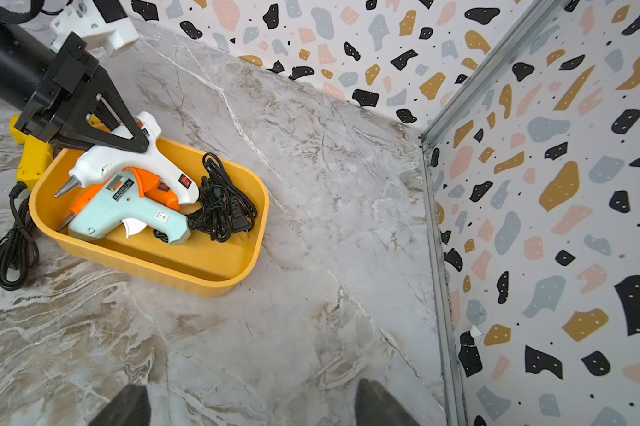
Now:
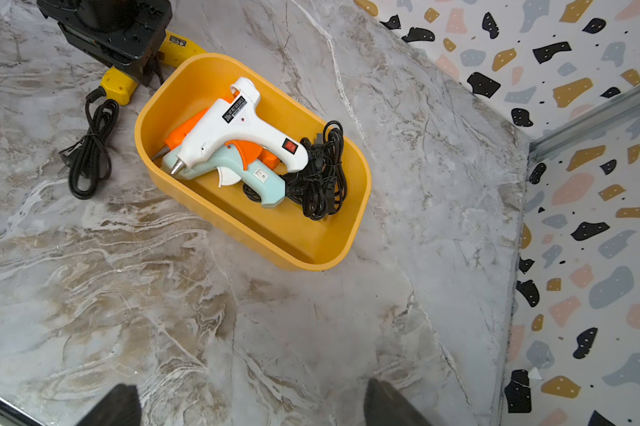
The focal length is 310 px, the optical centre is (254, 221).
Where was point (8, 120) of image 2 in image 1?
out of view
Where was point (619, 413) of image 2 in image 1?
[542, 339]
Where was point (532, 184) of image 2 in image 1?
[433, 168]
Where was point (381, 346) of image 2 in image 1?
[320, 345]
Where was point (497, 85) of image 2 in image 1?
[377, 95]
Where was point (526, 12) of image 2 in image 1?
[373, 35]
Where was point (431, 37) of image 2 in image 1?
[311, 71]
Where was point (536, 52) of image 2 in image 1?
[394, 63]
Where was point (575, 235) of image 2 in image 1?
[472, 198]
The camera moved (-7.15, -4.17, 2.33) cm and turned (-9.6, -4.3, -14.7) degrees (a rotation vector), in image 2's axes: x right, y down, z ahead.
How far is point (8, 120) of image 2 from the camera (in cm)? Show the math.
Same point in image 1: out of view, so can't triangulate
Depth ~ 32.2 cm
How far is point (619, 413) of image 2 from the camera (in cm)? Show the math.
Same point in image 1: (542, 339)
Lens distortion: small, but non-square pixels can throw off triangulation
Depth ~ 34.1 cm
